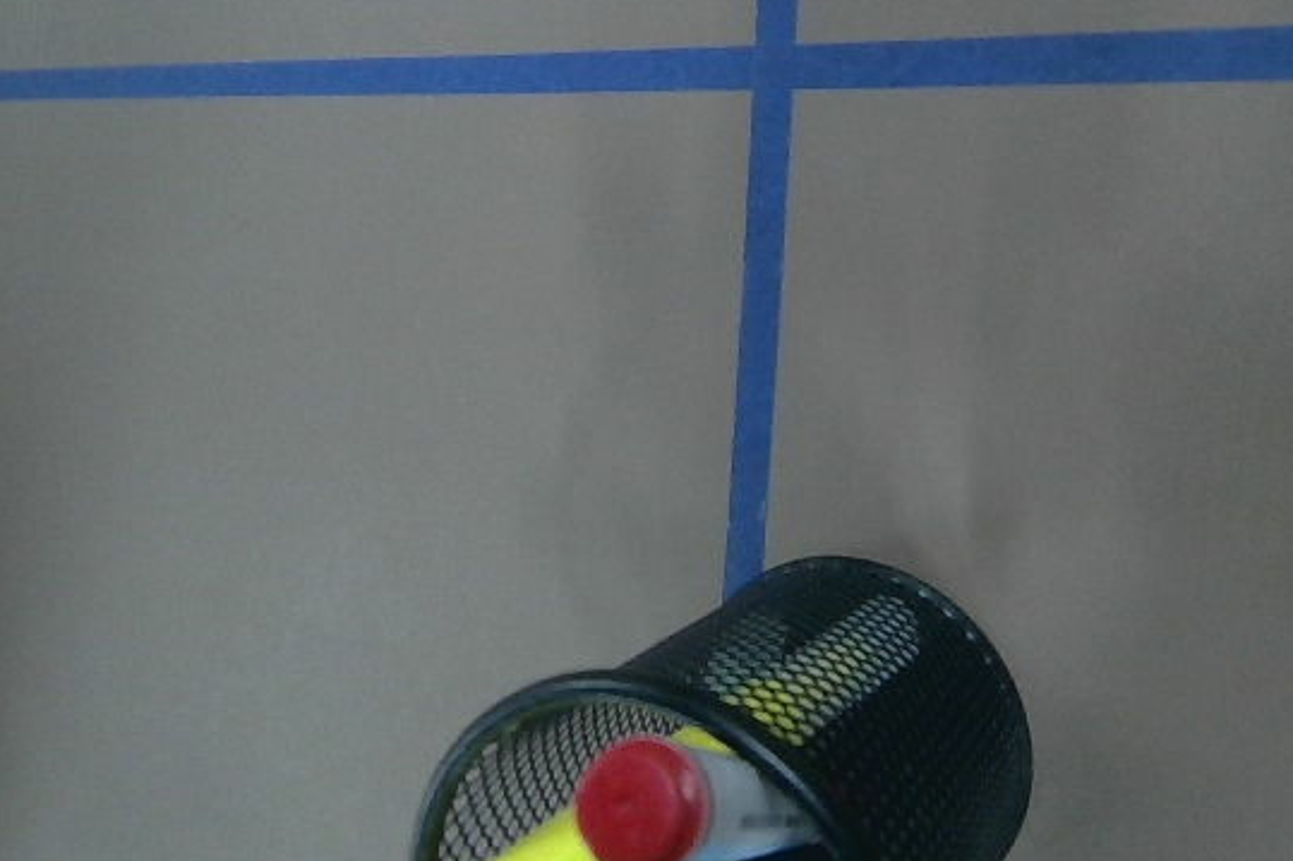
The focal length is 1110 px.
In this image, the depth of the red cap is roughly 13.3 centimetres.
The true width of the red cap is 1.6 centimetres.
